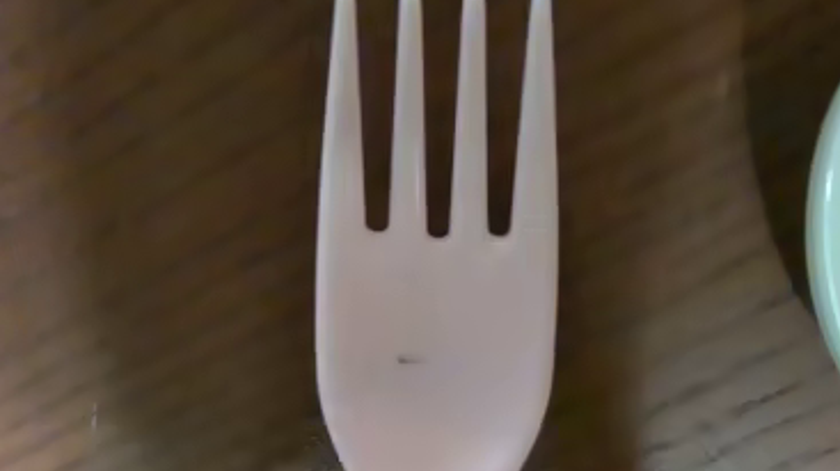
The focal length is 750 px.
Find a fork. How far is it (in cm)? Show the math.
Pixel: (436, 305)
Edge pixels: (317, 362), (552, 362)
Apparent size = 552 − 317 = 235 px
Physical size ≈ 2.6 cm
Depth = focal length × physical size ÷ apparent size = 750 × 2.6 ÷ 235 = 8.3 cm
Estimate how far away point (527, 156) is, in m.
0.075
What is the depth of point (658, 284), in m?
0.082
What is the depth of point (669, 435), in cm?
8.9
